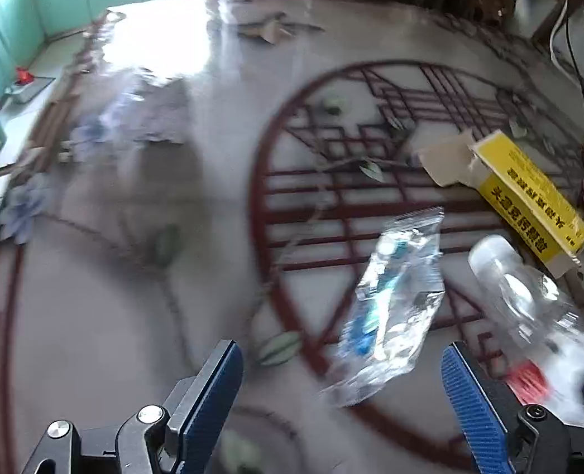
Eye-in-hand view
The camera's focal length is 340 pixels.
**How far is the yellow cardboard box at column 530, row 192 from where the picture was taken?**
19.5 cm or so.

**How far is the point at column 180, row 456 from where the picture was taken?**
6.5 cm or so.

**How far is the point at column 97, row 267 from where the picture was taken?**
19.9 cm or so.

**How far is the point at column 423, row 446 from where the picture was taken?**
15.5 cm or so.

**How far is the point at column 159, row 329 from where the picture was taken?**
18.3 cm or so.

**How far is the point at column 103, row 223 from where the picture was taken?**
21.6 cm or so.

